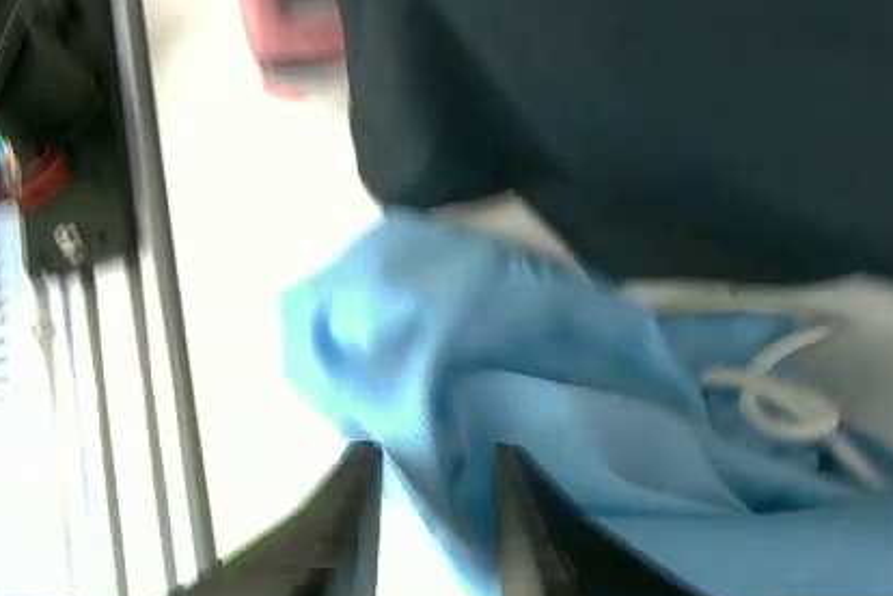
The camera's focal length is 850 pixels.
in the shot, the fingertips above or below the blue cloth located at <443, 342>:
below
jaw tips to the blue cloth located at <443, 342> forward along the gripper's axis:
8 centimetres
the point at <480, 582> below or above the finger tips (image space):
below
